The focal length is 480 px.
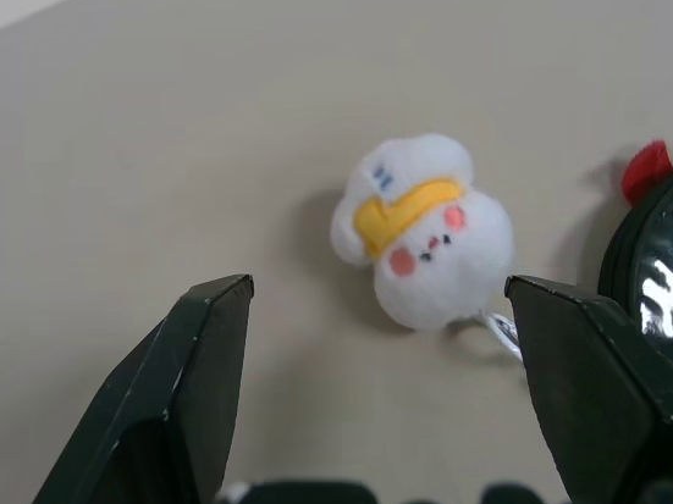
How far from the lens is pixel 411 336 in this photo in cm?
17.1

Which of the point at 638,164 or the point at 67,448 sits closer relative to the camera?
the point at 67,448

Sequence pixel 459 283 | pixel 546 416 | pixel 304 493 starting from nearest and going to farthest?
pixel 304 493
pixel 546 416
pixel 459 283

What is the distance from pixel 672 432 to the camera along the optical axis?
0.06 meters

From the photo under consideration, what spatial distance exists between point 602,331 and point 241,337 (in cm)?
6.2

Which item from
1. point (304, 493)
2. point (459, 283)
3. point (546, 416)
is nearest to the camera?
point (304, 493)

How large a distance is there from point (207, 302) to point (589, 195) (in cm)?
17.2

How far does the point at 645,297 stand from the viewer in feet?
0.52

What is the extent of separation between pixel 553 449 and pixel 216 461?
5.6 cm

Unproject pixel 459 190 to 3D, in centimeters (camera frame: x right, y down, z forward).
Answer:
(4.0, -2.0, 15.7)

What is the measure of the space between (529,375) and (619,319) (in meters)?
0.03

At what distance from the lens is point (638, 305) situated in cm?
15.6

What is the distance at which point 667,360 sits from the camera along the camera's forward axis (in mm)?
65

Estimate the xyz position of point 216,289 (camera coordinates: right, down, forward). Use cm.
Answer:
(-2.1, 0.7, 8.4)

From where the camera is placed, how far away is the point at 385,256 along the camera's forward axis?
0.16 m

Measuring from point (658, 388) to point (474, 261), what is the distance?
8.8cm

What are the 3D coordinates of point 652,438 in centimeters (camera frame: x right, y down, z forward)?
(4.0, 2.4, 6.0)

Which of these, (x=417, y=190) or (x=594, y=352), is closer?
(x=594, y=352)

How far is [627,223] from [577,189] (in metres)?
0.03

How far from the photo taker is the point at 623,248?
0.17 meters

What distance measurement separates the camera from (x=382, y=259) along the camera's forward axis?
0.16 meters

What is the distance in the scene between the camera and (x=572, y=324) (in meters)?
0.08
